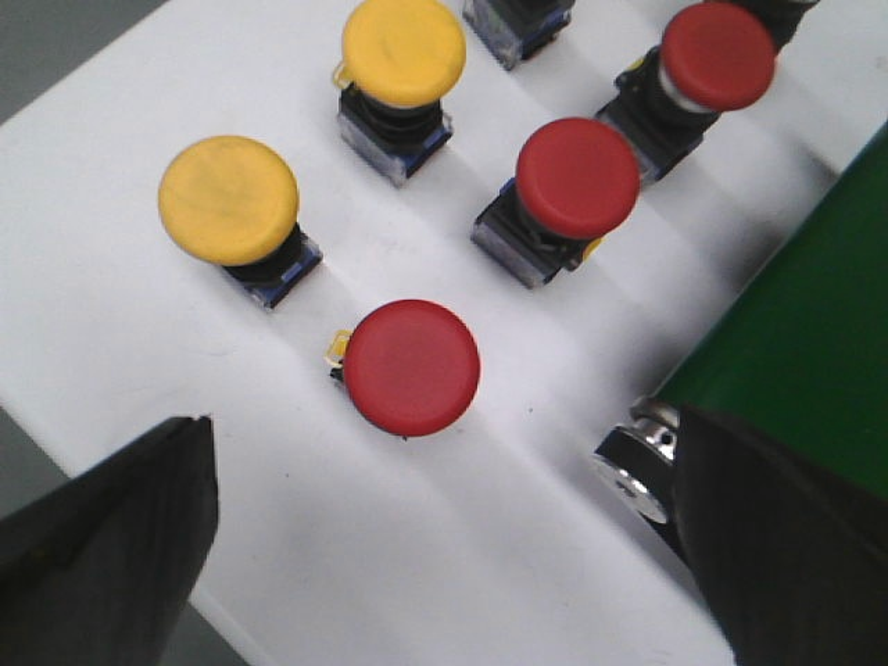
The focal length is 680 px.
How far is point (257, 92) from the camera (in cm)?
27.8
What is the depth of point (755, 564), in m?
0.093
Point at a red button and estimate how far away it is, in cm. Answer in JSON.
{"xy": [411, 364], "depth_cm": 19.0}
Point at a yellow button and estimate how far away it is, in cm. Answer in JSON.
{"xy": [229, 193], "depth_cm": 19.3}
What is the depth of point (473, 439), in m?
0.262
